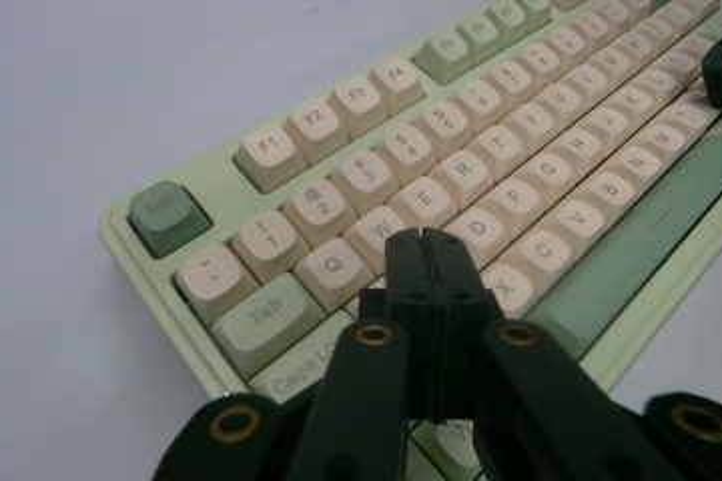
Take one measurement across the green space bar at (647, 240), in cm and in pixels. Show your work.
Actual size ≈ 1.7 cm
Opposite edges: (624, 218), (664, 257)
Size in pixels = √((664 - 624)² + (257 - 218)²) = 56 px
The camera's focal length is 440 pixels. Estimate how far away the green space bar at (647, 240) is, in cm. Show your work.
Distance from the camera = focal length · actual size / size in pixels = 440 · 1.7 / 56 = 13.4 cm
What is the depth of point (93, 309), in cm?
15.1
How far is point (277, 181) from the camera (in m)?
0.14
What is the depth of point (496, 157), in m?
0.15
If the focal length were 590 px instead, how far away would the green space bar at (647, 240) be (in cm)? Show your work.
Distance from the camera = focal length · actual size / size in pixels = 590 · 1.7 / 56 = 17.9 cm
